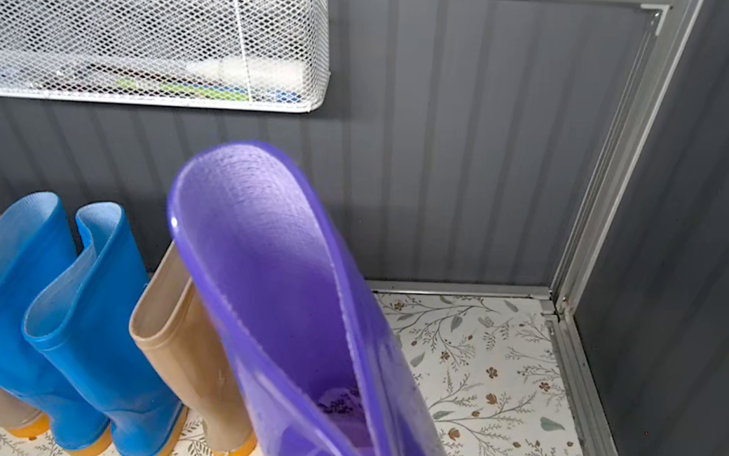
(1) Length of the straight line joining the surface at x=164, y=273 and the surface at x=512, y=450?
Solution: about 45.5 centimeters
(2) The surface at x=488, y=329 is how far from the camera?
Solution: about 72.4 centimeters
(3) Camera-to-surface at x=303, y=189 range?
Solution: about 10.9 centimeters
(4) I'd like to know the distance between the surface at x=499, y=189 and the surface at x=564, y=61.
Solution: about 18.8 centimeters
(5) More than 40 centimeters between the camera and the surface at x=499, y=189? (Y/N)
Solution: Y
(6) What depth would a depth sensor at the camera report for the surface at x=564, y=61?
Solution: about 57.1 centimeters
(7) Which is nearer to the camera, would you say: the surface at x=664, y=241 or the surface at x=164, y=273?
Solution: the surface at x=164, y=273
